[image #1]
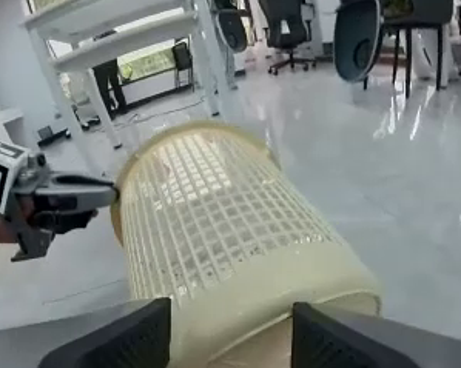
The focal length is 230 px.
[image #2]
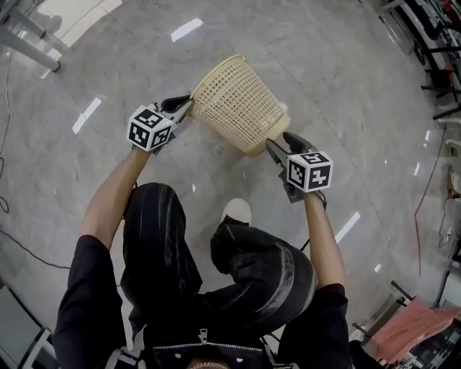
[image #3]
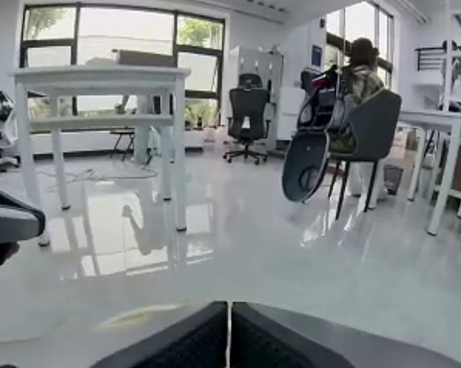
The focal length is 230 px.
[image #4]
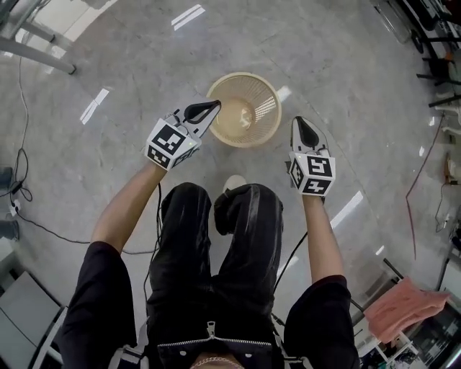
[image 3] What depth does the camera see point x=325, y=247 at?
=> around 108.2 cm
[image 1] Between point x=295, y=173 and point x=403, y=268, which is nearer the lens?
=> point x=403, y=268
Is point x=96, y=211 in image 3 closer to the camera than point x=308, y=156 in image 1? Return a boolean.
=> false
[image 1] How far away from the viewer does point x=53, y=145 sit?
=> around 287.5 cm
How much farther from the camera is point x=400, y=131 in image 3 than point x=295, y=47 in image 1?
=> 360.5 cm
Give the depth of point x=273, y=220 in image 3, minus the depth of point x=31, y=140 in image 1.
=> -165.9 cm
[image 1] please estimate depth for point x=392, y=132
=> around 74.4 cm
